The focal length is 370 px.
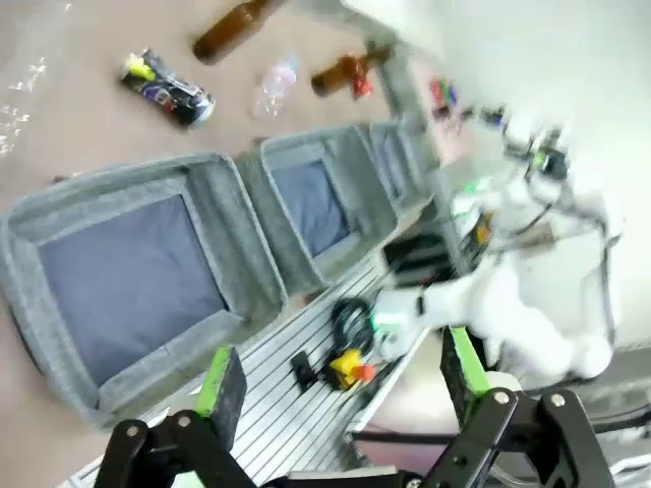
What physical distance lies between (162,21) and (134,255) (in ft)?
1.192

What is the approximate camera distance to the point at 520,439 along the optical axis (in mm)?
89

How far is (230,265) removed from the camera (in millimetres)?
474

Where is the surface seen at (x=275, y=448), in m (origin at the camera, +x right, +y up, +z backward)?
(-0.101, -0.400, -0.662)

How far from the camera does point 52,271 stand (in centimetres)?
29.7

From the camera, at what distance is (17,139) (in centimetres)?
27.9

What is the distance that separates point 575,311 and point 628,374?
0.969 metres

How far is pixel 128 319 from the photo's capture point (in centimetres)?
35.9

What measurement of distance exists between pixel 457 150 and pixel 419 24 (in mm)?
1071

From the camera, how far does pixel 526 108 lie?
2.841m

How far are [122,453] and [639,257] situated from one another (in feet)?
13.225

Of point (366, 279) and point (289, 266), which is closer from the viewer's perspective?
point (289, 266)

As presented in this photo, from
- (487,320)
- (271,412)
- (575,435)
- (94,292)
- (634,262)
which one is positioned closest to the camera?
(575,435)

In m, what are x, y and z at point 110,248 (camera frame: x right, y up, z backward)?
(-0.235, 0.001, -0.357)

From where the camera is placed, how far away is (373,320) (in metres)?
0.983

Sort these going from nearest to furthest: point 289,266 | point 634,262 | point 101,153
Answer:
point 101,153 < point 289,266 < point 634,262

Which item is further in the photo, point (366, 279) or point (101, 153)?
point (366, 279)

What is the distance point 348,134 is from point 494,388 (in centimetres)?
64.5

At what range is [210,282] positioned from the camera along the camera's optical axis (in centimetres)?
46.0

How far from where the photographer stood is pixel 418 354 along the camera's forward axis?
3.656ft

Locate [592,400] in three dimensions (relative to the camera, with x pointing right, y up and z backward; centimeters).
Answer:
(256.2, -144.5, -266.5)

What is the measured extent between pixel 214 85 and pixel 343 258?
365mm

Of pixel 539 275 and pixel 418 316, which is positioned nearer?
pixel 418 316
